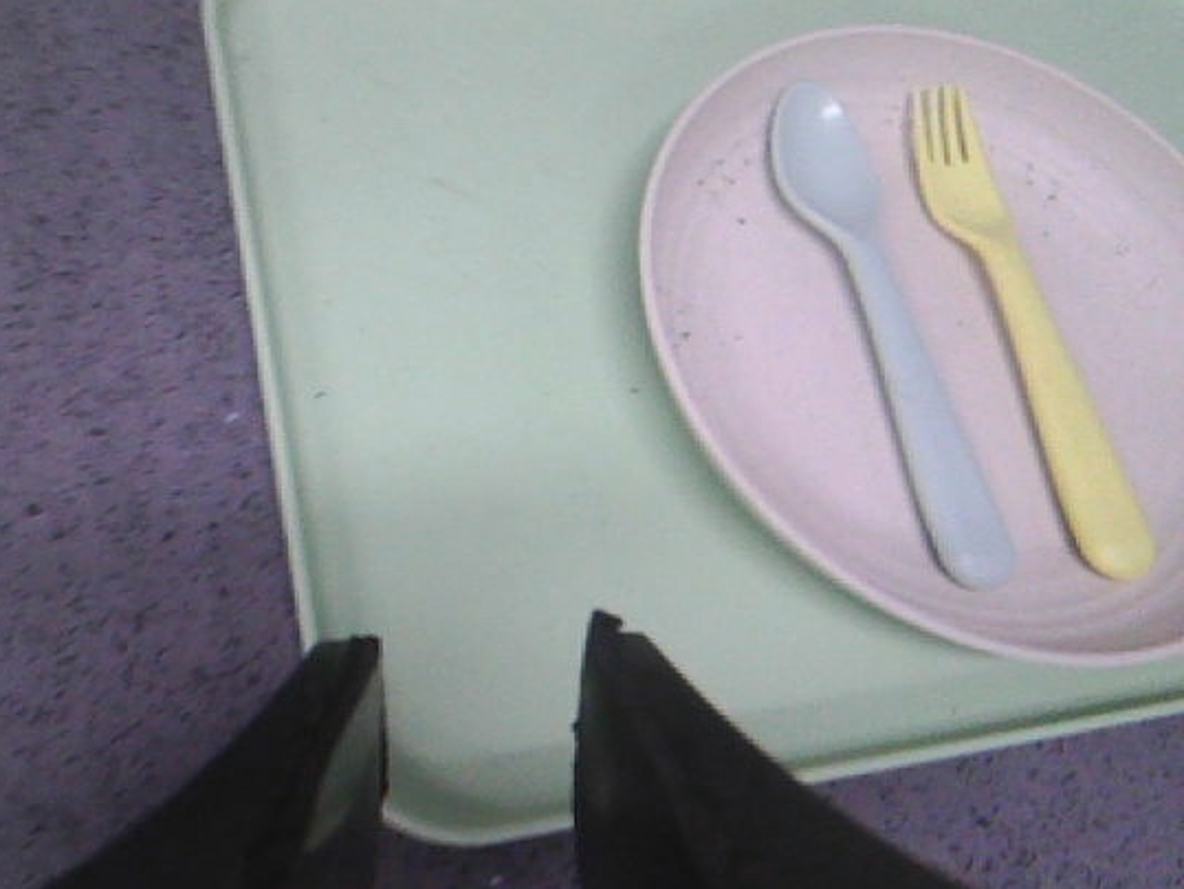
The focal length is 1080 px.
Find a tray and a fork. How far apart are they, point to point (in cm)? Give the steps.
Tray: at (436, 306), depth ≈ 29.7 cm
Fork: at (1028, 331), depth ≈ 32.1 cm
Difference in the image plane ≈ 17.4 cm
Depth difference = 32.1 - 29.7 = 2.4 cm
Total distance = √(difference in the image plane² + depth difference²) = √(17.4² + 2.4²) = 17.6 cm
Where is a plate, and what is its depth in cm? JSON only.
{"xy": [747, 348], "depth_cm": 30.6}
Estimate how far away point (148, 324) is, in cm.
28.0
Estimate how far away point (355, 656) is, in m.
0.111
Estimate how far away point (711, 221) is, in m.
0.319
